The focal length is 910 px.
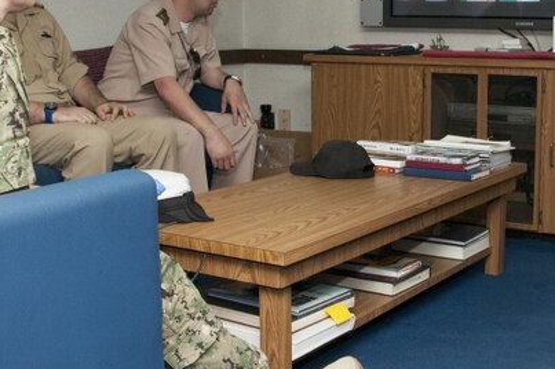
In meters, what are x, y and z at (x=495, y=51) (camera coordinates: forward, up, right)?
(4.18, 0.62, 1.02)

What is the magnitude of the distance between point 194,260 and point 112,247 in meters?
0.77

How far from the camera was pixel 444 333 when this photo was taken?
9.30ft

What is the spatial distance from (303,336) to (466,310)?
91cm

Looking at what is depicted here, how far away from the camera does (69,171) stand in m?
3.44

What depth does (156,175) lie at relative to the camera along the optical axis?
9.03 feet

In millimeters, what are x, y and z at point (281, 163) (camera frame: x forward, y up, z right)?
(4680, 111, 23)

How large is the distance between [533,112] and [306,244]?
6.89 feet

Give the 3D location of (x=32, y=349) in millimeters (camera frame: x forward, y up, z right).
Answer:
(1419, -246, -367)

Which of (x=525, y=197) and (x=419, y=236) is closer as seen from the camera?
(x=419, y=236)

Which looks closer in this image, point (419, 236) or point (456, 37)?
point (419, 236)

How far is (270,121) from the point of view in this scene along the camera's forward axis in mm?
5259

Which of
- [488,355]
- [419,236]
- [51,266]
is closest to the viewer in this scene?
[51,266]

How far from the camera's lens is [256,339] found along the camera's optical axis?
232cm

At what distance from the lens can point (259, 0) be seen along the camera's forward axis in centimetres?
540

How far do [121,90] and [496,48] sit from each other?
1.85 meters

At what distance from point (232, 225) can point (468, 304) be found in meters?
1.11

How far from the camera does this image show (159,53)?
3906mm

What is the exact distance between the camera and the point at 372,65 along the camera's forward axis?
431cm

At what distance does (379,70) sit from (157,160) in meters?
1.25

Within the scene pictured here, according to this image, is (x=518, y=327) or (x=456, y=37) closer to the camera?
(x=518, y=327)

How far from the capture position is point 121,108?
3917mm

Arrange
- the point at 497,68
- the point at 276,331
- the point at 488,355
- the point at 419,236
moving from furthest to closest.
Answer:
the point at 497,68 > the point at 419,236 > the point at 488,355 > the point at 276,331
